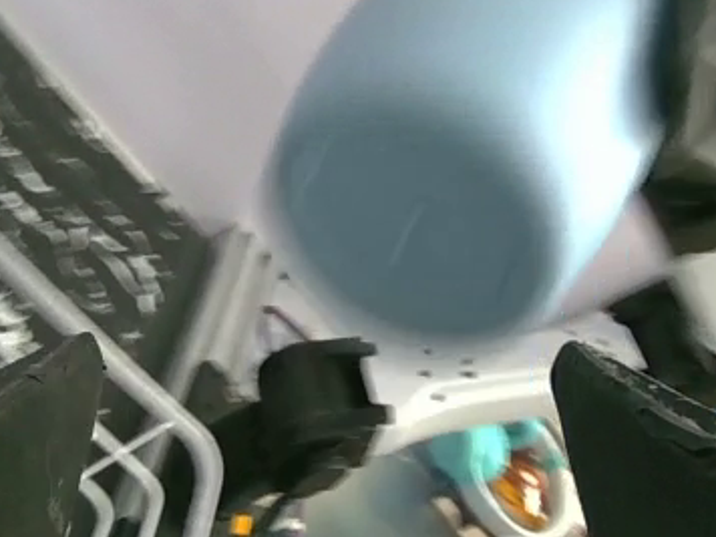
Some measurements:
[request] Does the light blue cup at <467, 141> lie on the left-hand or right-hand side of the gripper?
[reply] right
[request] how far forward along the tool axis is the light blue cup at <467, 141> relative to the finger tips
[reply] 1.9 cm
